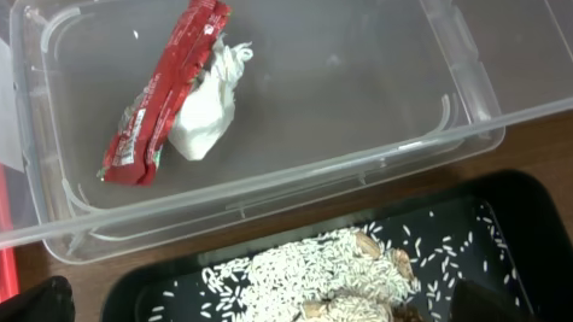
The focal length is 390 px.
From the end effector fingertips to the red wrapper @ (136, 142) it is 14.3 cm.
